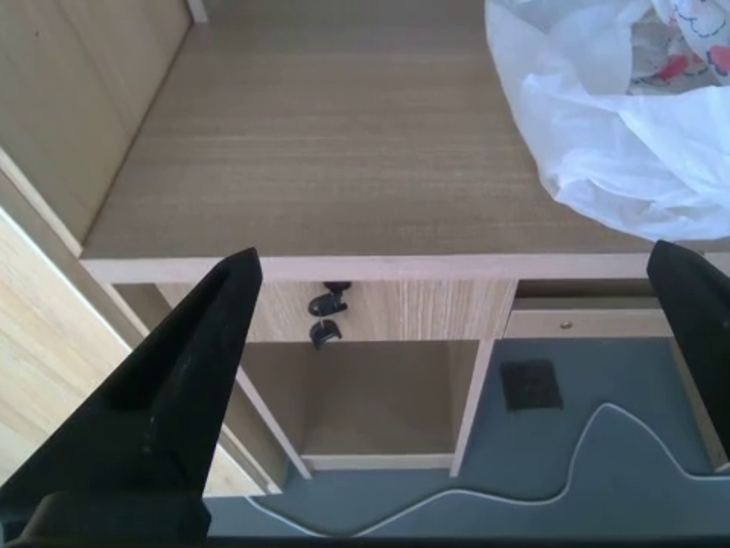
Locate the bag with one point.

column 680, row 124

